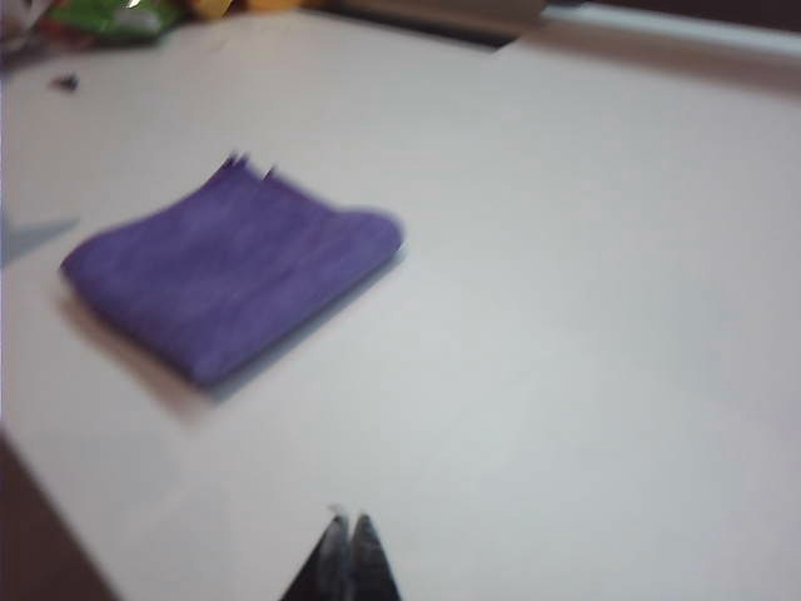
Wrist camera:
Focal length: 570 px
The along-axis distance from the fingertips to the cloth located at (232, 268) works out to 23.6cm.
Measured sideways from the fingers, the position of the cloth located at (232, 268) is 10.1cm left.
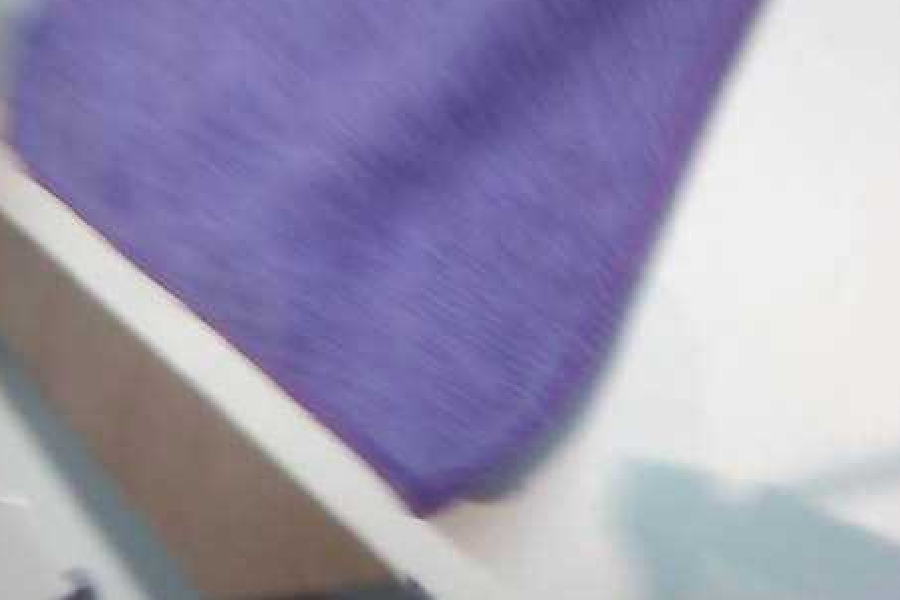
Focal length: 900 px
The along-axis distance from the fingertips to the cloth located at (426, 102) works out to 13.3cm.
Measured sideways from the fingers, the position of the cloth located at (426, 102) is 2.7cm right.
